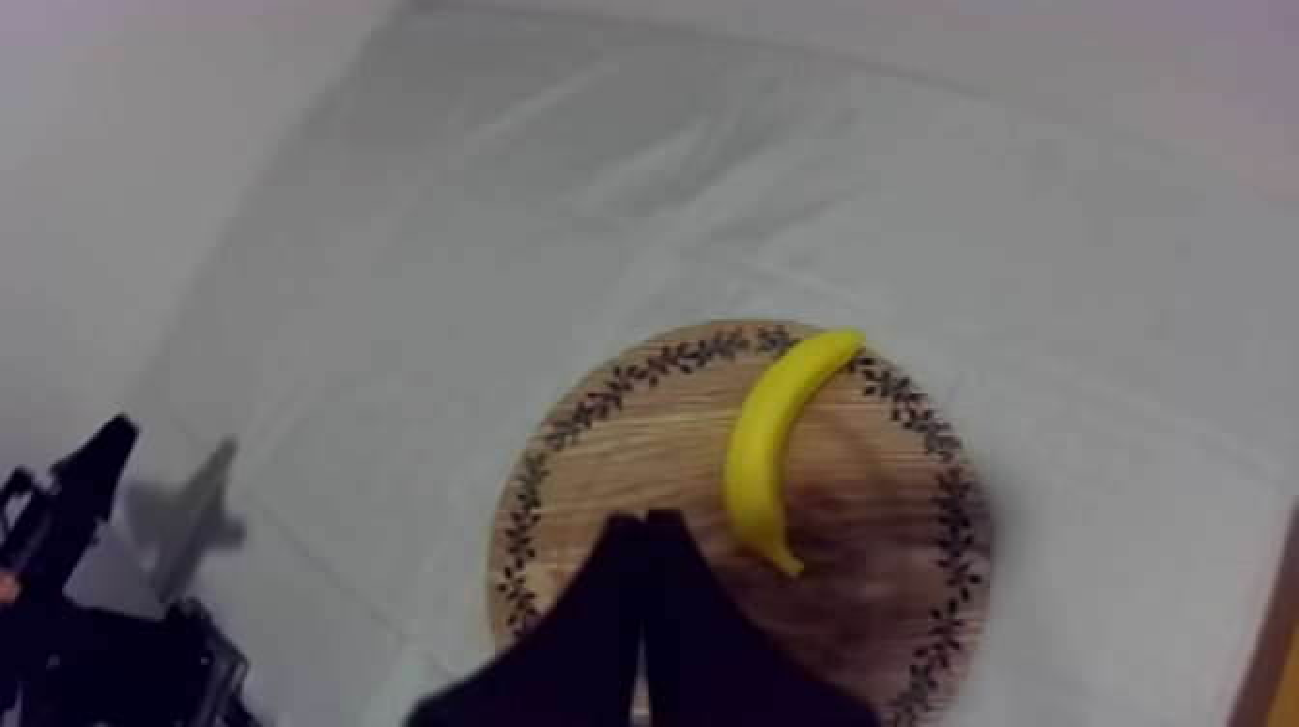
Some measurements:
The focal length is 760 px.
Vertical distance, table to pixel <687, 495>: 0 millimeters
